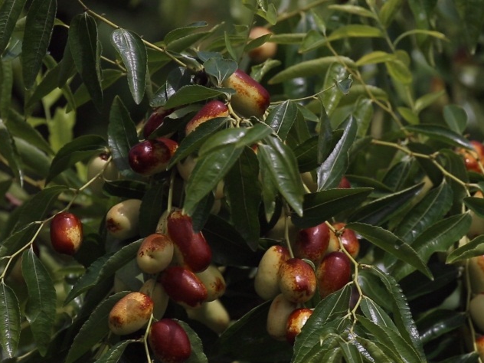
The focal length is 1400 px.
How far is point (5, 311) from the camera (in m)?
0.78
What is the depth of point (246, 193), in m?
0.76
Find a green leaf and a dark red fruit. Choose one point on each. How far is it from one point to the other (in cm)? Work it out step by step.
Green leaf: at (39, 299), depth ~ 78.7 cm
Dark red fruit: at (169, 342), depth ~ 76.3 cm
Gap across the image ~ 7.9 cm
Depth gap = 78.7 - 76.3 = 2.4 cm
Total distance = sqrt(gap across the image**2 + depth gap**2) = sqrt(7.9**2 + 2.4**2) = 8.3 cm
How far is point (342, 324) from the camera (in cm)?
74.5
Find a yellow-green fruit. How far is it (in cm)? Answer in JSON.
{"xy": [130, 313], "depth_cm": 76.0}
